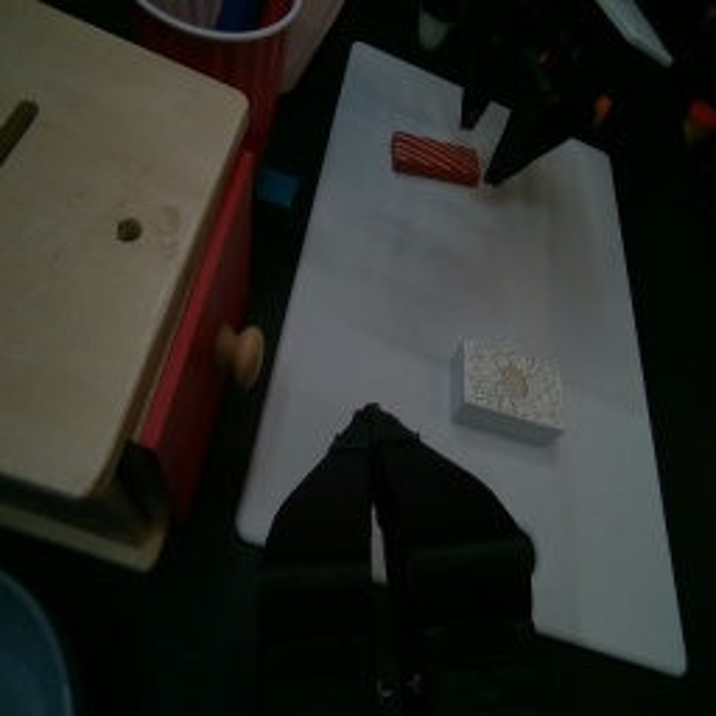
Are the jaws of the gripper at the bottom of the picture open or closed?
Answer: The gripper's jaws are closed at the tip.
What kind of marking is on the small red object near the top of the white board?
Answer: Light diagonal stripes
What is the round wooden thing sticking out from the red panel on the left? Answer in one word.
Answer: Knob
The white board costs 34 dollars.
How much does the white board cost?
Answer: 34 dollars
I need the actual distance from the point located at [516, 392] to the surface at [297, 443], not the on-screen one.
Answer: My estimate is 132 millimetres.
